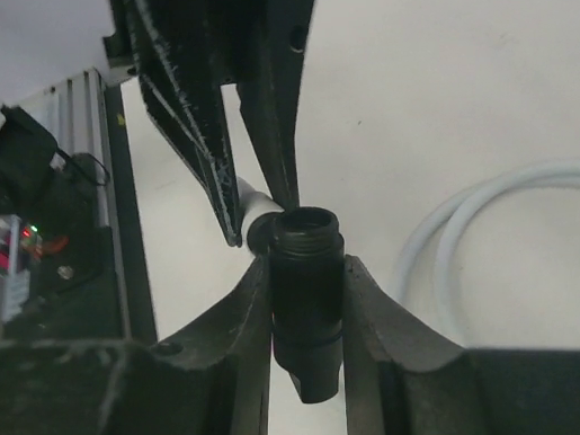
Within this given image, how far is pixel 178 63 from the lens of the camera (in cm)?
14.3

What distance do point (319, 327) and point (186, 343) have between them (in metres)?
0.063

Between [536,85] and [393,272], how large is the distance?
0.262 metres

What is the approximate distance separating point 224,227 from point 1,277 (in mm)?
457

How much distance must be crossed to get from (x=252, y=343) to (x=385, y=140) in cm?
40.5

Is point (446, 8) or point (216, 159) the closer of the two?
point (216, 159)

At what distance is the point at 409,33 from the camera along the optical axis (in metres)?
0.550

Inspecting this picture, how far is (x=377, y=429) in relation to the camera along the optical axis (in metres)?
0.064

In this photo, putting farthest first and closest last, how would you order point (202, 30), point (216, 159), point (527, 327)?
point (527, 327), point (216, 159), point (202, 30)

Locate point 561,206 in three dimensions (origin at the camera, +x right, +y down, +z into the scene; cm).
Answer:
(23.4, -0.9, 36.5)

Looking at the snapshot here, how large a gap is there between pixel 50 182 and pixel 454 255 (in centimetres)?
40.5

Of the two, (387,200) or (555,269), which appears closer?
(555,269)

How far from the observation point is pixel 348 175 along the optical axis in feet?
1.476

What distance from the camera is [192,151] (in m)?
0.184

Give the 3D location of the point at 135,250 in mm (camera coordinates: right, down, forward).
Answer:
(-164, 35, 478)

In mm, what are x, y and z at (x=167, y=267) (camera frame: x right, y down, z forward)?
(-124, 51, 453)

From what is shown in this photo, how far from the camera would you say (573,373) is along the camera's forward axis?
1.25 inches

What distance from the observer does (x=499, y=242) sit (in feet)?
1.196

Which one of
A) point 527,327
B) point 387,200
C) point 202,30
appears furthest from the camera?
point 387,200

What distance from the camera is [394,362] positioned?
6.3cm

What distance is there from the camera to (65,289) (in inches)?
18.24

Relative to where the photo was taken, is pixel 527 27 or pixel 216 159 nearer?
pixel 216 159

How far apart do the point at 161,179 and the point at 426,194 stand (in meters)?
0.306
